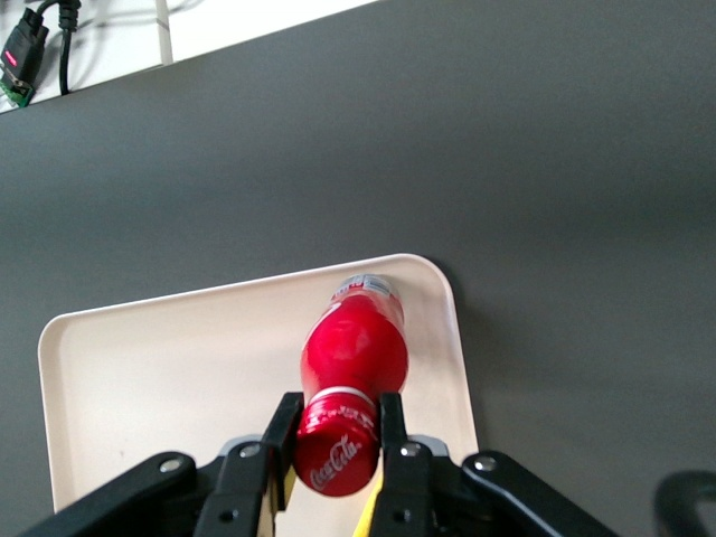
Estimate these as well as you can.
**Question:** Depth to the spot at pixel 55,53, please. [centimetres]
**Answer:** It's roughly 41.2 centimetres from the lens.

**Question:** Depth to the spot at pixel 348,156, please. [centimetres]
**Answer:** It's roughly 32.7 centimetres from the lens.

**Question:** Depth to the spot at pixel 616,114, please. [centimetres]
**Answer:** It's roughly 28.2 centimetres from the lens.

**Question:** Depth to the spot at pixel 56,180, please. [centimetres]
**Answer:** It's roughly 39.8 centimetres from the lens.

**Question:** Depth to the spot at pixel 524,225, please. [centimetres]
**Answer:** It's roughly 29.3 centimetres from the lens.

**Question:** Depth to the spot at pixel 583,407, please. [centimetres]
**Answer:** It's roughly 27.8 centimetres from the lens.

